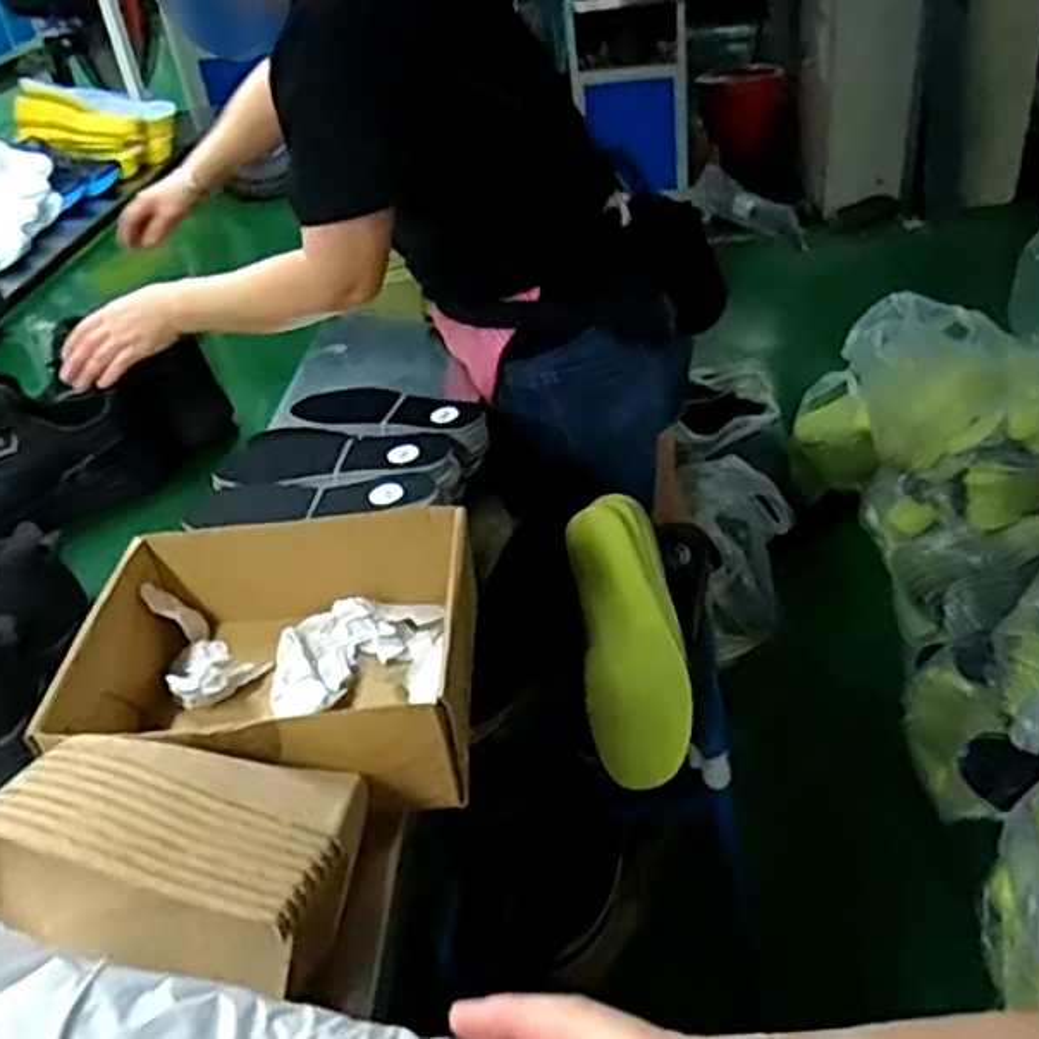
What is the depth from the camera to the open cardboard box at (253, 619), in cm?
72.2
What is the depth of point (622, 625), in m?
0.98
